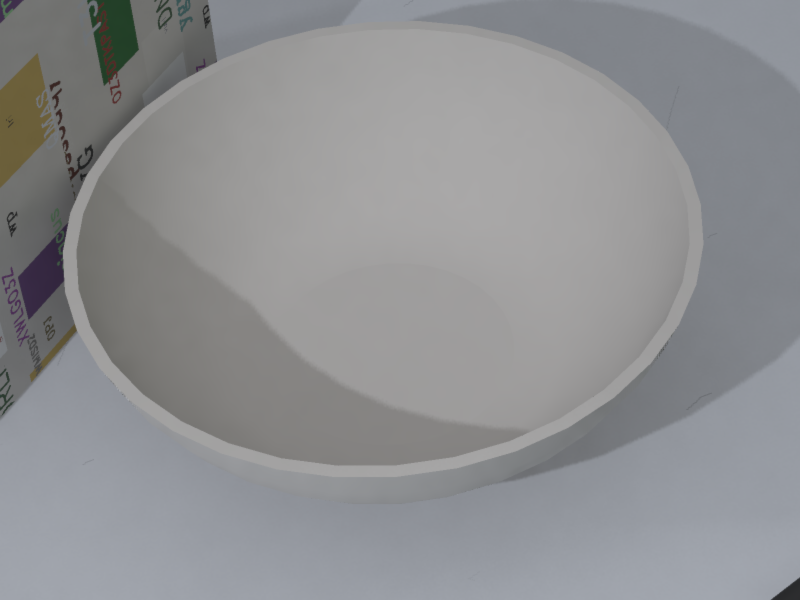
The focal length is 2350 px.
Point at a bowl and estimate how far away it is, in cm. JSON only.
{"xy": [383, 258], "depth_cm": 57.5}
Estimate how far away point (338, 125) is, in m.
0.579
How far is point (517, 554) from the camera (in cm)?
51.6
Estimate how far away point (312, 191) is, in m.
0.579
